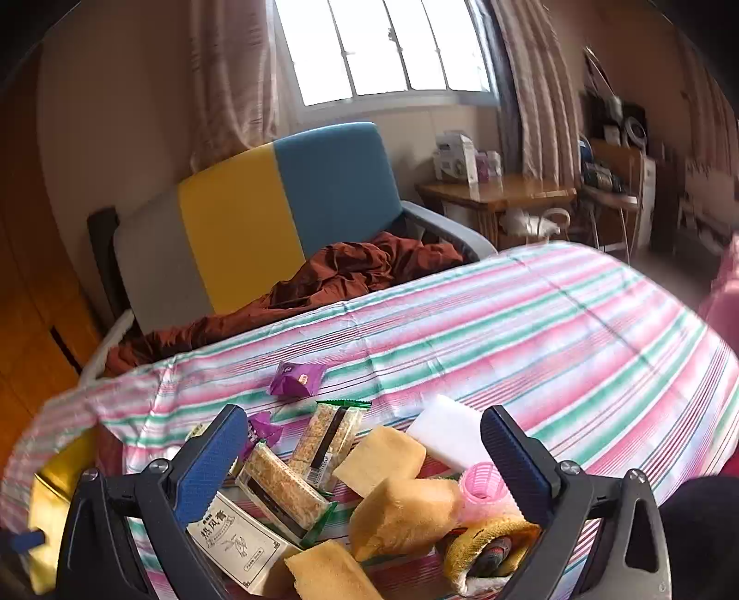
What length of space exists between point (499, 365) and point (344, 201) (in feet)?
2.540

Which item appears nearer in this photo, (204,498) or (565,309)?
(204,498)

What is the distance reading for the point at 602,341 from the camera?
27.7cm

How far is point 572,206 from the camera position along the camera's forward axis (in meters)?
1.159

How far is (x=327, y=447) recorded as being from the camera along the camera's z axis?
242 millimetres

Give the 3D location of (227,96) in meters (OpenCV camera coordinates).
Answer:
(-0.486, -0.812, 0.687)

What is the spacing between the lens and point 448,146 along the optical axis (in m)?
0.986

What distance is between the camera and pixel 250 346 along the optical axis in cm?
43.3

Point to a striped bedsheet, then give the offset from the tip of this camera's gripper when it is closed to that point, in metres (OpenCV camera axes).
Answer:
(531, 323), offset (0.232, -0.035, 0.214)

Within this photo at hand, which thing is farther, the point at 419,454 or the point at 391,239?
the point at 391,239

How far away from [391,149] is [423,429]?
1243mm

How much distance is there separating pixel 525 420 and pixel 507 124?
60.97 inches

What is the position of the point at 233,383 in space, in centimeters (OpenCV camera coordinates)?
(-18.4, 8.8, 36.8)

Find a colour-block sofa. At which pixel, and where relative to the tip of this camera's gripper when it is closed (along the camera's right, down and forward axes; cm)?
[258, 217], offset (-35.0, -38.7, 72.5)

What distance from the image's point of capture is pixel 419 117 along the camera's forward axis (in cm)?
106.1

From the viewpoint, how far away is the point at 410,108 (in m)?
1.037

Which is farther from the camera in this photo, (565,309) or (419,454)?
(565,309)

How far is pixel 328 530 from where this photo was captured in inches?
7.49

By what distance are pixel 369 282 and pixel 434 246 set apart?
178mm
